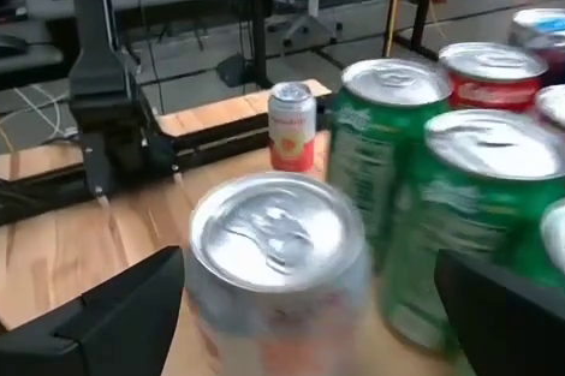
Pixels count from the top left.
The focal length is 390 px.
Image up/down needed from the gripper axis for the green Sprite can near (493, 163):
up
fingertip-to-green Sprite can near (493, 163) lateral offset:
2.8 inches to the right
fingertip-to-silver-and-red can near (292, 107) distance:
16.7 inches
